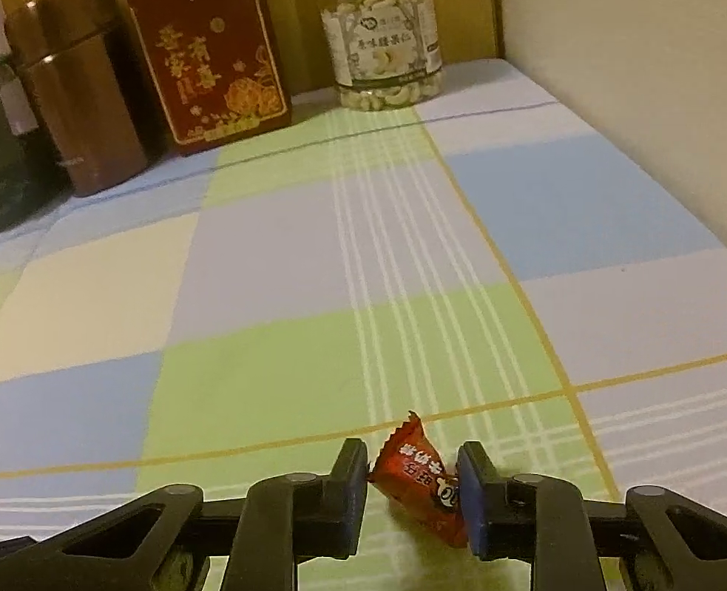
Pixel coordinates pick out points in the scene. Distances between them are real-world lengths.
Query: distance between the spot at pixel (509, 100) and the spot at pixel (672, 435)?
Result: The distance is about 0.336 m.
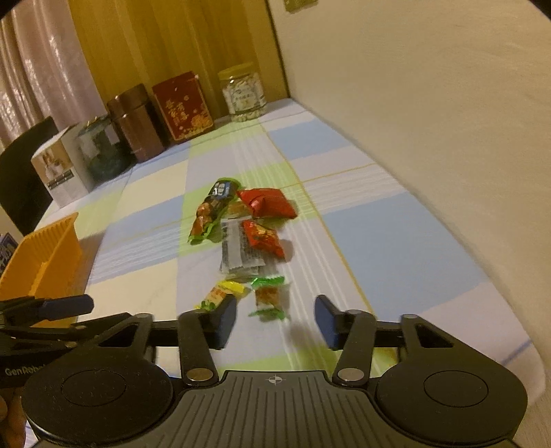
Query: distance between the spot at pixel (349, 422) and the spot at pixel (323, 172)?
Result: The distance is about 0.342 m.
